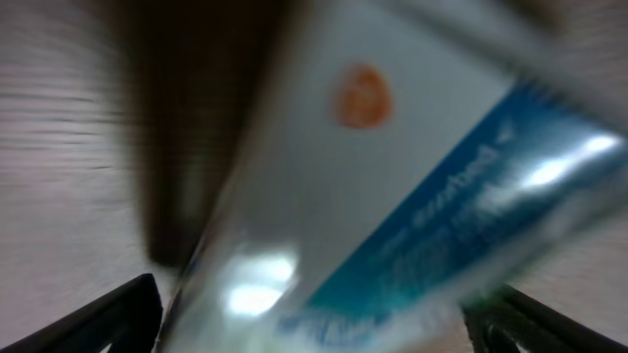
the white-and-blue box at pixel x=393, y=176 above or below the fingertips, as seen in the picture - above
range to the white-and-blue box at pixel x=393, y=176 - 8cm
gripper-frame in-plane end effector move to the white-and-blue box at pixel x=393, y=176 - right by 2cm, up by 4cm
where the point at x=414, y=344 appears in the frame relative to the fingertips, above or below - below
